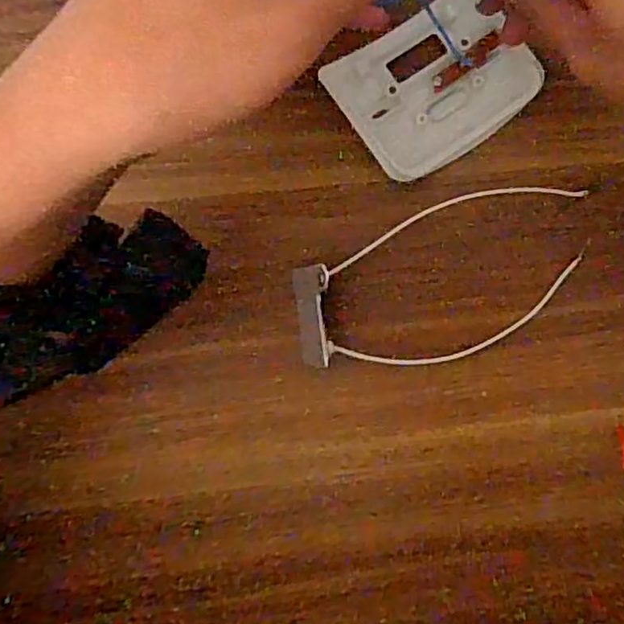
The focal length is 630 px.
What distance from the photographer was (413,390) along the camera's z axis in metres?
0.33

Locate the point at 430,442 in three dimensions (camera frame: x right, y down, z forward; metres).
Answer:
(0.064, 0.064, 0.333)

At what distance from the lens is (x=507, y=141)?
0.31m

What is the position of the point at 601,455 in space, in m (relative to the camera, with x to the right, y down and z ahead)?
(0.150, 0.073, 0.319)

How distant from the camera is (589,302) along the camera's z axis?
0.31 metres

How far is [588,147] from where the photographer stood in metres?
0.29

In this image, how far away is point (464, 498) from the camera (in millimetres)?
335

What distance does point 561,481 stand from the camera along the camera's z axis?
32.6 cm

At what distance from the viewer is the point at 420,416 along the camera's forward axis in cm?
33.3

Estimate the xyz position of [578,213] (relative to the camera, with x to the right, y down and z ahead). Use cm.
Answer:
(13.8, -4.9, 30.3)

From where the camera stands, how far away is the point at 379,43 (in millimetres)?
306

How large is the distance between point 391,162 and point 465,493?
0.561 feet

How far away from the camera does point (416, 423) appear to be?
33.4 centimetres
